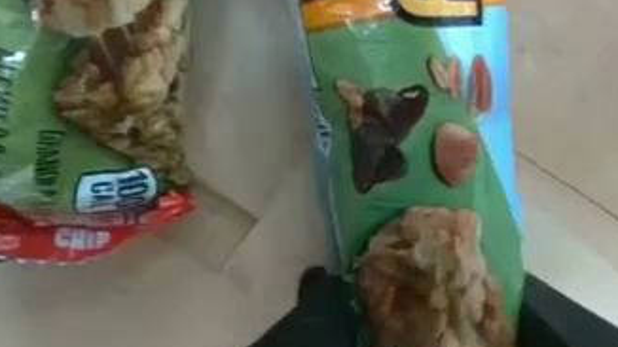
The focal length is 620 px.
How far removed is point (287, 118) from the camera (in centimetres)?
9.9

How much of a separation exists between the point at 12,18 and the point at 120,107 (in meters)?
0.015

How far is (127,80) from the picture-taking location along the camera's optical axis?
0.080m

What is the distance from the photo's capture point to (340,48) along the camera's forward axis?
83mm

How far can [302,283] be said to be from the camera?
0.348 feet

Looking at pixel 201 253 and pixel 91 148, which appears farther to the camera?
pixel 201 253

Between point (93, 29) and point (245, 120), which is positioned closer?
point (93, 29)

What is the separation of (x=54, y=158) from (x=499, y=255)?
0.060 metres

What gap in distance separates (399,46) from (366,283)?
0.108 feet

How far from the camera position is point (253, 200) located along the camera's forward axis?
0.103 meters

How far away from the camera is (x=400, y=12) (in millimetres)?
80

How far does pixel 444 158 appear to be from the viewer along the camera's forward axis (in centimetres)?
8.3

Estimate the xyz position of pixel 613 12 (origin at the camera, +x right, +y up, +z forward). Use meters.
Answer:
(0.046, 0.025, 0.090)

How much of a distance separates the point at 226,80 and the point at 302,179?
19mm

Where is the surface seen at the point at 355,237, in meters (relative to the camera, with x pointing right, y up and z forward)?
(0.007, -0.009, 0.088)

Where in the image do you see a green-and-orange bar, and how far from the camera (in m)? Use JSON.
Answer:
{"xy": [423, 182], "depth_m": 0.084}

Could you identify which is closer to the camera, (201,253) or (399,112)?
(399,112)

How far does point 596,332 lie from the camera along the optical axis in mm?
76
